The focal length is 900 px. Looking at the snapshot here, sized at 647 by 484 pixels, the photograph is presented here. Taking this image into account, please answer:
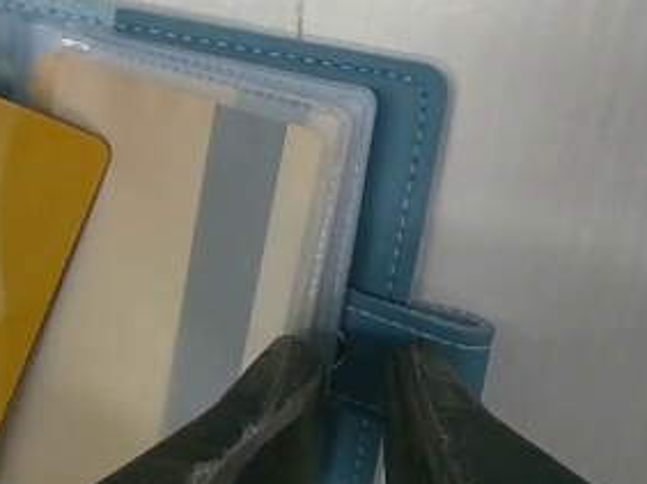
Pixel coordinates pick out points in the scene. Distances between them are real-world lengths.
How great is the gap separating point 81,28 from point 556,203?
86mm

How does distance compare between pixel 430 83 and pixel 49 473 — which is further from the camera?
pixel 49 473

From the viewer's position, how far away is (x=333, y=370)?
0.518 ft

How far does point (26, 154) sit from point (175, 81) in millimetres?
28

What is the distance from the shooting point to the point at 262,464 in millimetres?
90

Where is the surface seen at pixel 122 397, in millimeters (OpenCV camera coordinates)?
(-36, 28, 166)

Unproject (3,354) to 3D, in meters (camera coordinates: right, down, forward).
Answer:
(-0.057, 0.020, 0.163)

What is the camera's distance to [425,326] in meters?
0.15

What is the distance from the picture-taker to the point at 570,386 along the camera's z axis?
0.15 m

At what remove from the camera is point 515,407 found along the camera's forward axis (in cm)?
15.9

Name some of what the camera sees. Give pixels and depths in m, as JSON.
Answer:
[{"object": "striped card", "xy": [203, 310], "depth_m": 0.156}]

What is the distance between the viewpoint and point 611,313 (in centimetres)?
15.0

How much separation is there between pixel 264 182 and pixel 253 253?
12 mm

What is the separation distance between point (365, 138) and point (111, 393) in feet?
0.22

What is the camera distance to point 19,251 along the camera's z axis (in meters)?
0.16

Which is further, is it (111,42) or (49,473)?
(49,473)

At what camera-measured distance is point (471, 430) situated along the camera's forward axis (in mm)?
98

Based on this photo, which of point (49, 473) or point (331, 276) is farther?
point (49, 473)
